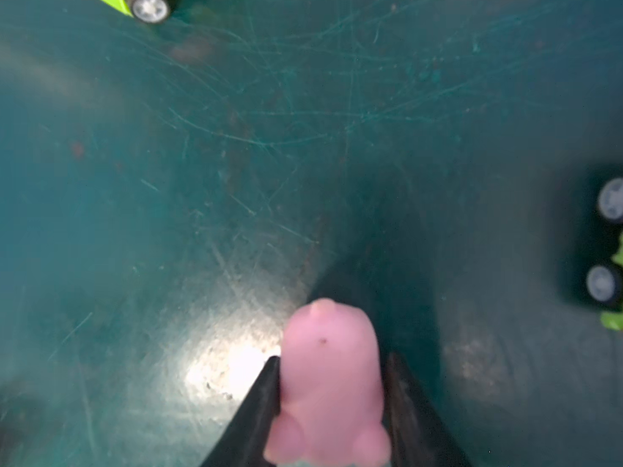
Relative to the camera, the spot at pixel (110, 83) sits at a depth of 11.2 cm.
Out of the spot at pixel (377, 377) and the spot at pixel (33, 380), the one further from the camera is the spot at pixel (33, 380).
Looking at the spot at pixel (18, 231) and the spot at pixel (401, 344), the one further back is the spot at pixel (18, 231).
The spot at pixel (388, 43) sits 8.9 cm from the camera.
